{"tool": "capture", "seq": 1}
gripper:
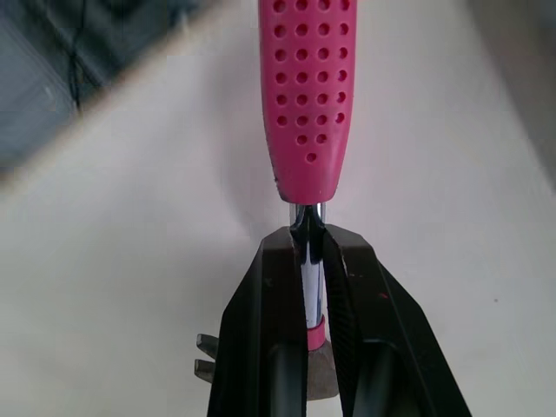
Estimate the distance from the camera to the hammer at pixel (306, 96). about 7 centimetres
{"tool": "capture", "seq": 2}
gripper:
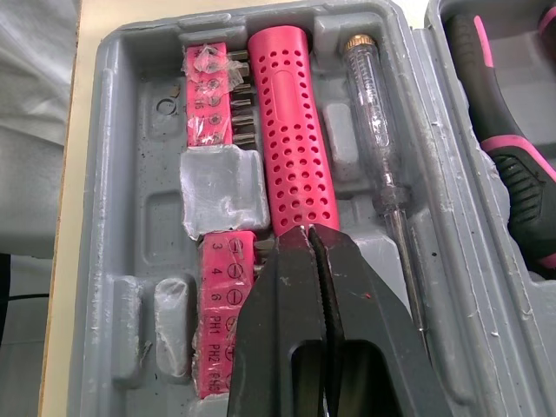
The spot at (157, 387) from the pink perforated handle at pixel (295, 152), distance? about 8 centimetres
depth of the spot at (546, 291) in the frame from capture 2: about 8 centimetres
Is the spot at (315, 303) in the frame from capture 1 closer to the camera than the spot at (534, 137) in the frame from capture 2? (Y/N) Y
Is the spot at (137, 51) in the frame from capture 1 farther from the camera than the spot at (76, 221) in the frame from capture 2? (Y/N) N
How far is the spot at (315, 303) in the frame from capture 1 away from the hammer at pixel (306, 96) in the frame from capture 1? about 6 centimetres
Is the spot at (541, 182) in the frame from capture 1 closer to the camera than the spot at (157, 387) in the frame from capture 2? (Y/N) N
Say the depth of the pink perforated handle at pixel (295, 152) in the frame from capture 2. about 11 centimetres
